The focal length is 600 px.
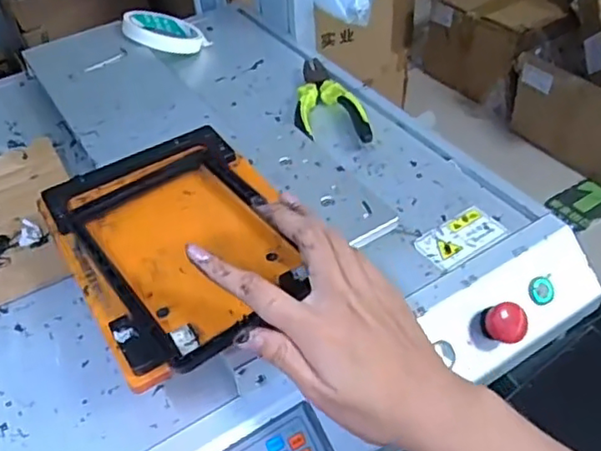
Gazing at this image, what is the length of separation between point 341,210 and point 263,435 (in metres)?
0.166

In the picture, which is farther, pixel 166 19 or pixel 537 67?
pixel 537 67

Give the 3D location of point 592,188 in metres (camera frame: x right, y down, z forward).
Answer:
(0.872, -0.111, 1.812)

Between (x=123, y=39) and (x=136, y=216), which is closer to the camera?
(x=136, y=216)

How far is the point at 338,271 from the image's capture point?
1.117ft

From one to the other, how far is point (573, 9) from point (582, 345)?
5.849 ft

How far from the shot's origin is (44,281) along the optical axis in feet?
1.511

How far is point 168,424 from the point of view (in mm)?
375

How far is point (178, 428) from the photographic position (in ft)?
1.222

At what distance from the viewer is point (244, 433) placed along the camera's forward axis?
37.0cm

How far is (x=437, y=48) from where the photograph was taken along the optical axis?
2.184 m

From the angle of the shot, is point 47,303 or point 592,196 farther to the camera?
point 592,196

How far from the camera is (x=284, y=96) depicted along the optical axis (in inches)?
24.93

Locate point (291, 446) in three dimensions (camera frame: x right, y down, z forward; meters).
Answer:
(-0.006, 0.138, 0.375)

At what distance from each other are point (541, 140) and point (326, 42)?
735 mm

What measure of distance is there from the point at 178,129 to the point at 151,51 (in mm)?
156

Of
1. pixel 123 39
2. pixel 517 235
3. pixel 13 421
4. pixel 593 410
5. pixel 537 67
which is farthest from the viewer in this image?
pixel 537 67

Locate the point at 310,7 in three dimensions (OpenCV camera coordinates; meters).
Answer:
(0.011, -0.256, 0.713)

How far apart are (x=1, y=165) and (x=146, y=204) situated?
0.611 ft

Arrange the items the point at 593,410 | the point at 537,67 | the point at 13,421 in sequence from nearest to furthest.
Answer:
the point at 13,421 → the point at 593,410 → the point at 537,67

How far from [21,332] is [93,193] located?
0.374ft

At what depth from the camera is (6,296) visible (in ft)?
1.484

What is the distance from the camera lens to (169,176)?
46.6 cm
